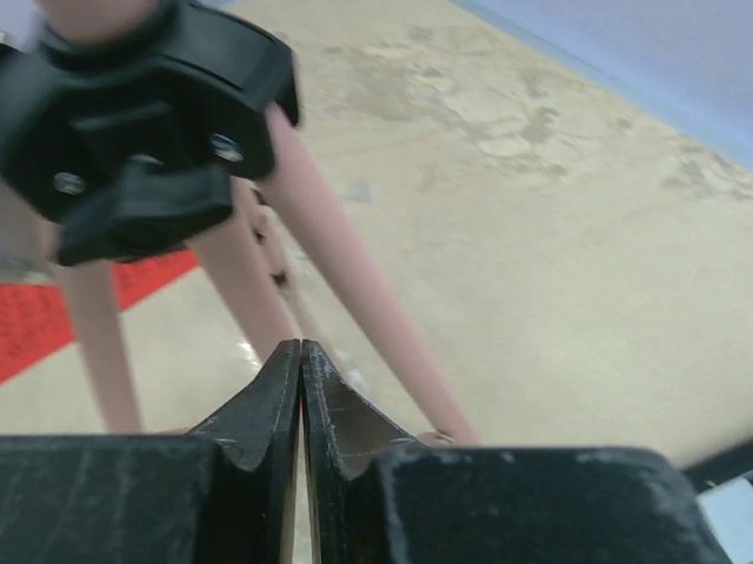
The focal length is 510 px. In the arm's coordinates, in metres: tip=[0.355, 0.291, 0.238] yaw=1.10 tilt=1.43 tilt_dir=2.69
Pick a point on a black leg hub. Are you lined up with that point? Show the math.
Black leg hub: at (135, 119)
Going straight down, the gripper lands at: (295, 379)
Offset right in the picture: about -0.015 m
Offset up in the picture: about 0.012 m
Picture right, in the arm's axes = (cos(yaw), sin(yaw)) = (cos(1.10), sin(1.10)) = (0.454, 0.891)
Picture up, in the arm's axes = (-sin(yaw), cos(yaw)) = (-0.891, 0.454)
Move = offset right * picture right + offset up * picture up = -0.015 * (0.454, 0.891) + 0.012 * (-0.891, 0.454) = (-0.018, -0.008) m
Target = tip + move = (0.355, 0.291) + (-0.018, -0.008) = (0.337, 0.283) m
Length of the move = sqrt((-0.018)^2 + (-0.008)^2) = 0.01970 m
Lined up (within 0.02 m)? 0.01970 < 0.02, so yes
